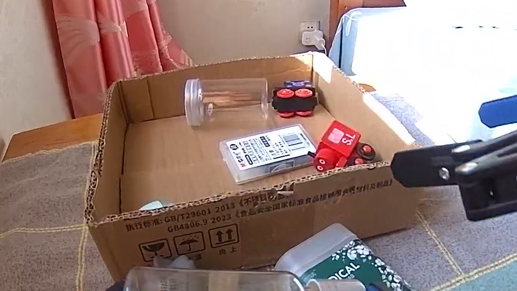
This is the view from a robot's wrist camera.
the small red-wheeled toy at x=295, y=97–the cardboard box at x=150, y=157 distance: 17.8 cm
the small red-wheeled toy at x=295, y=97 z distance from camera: 44.0 cm
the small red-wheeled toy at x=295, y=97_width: 5.2 cm
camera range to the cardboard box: 40.5 cm
